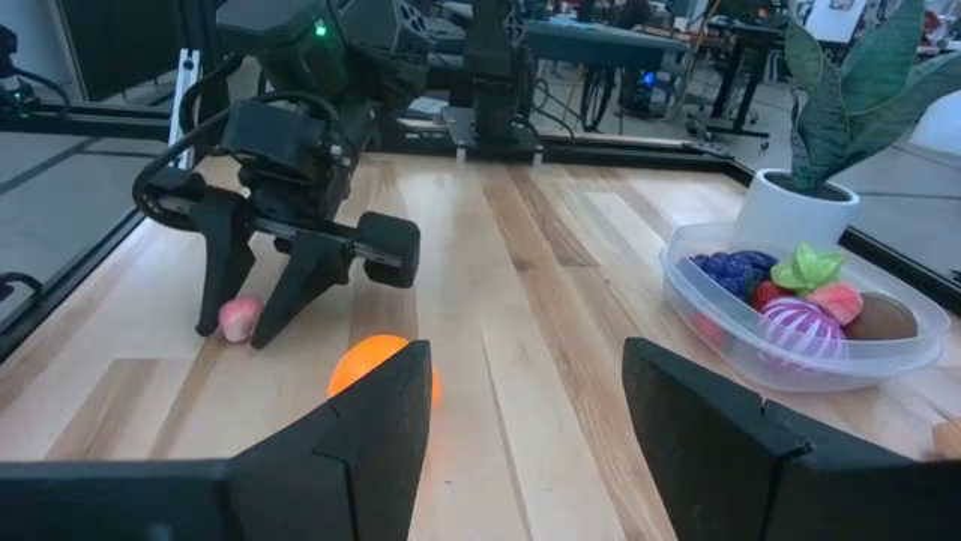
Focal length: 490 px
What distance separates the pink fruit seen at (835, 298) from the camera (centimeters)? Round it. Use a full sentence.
The camera depth at the pink fruit seen at (835, 298) is 32 cm.
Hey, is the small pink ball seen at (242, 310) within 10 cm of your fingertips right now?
no
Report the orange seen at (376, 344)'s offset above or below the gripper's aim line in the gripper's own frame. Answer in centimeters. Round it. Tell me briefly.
You'd move 6 cm down.
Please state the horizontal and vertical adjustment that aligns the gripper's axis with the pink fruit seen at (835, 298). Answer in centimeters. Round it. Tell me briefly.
You'd move 22 cm to the right and 7 cm down.
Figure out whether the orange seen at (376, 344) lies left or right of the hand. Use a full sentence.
Relative to the end effector, the orange seen at (376, 344) falls on the left.
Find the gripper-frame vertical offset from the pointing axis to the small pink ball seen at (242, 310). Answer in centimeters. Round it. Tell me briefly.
Move the gripper 7 cm down.
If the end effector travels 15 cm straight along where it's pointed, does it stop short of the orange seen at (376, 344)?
no
